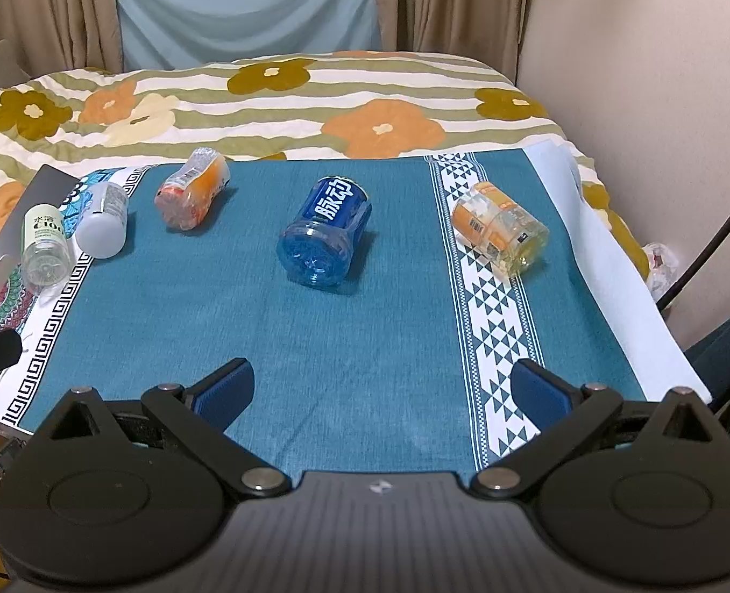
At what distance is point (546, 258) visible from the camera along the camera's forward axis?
1.250 feet

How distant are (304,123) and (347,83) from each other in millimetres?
233

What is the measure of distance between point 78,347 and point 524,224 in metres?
0.436

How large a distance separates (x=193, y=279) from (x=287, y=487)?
349mm

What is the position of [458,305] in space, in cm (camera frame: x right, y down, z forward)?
(8.2, 0.8, 34.9)

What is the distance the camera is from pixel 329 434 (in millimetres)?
279

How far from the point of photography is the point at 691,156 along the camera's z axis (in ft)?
1.955

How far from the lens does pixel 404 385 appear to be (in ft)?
0.996

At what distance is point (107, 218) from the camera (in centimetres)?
35.3

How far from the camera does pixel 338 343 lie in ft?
1.074

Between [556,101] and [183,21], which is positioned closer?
[556,101]

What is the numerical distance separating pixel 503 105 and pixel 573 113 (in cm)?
26.9

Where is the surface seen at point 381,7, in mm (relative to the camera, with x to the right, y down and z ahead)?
(56, -1094, 1238)

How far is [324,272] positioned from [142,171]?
1.161ft

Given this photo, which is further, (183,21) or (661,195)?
(183,21)

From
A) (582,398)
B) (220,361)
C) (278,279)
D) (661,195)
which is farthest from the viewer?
(661,195)

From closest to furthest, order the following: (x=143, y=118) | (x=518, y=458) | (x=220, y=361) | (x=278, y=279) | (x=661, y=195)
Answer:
(x=518, y=458) < (x=220, y=361) < (x=278, y=279) < (x=661, y=195) < (x=143, y=118)

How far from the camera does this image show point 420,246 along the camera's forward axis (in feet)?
1.292

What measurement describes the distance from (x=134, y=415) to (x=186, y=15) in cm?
178.5

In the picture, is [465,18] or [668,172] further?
[465,18]

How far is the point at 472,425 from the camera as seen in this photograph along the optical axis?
11.04 inches

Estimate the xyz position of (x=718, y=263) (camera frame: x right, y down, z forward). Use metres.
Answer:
(0.737, -0.051, 0.591)

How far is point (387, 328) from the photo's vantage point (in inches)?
13.22
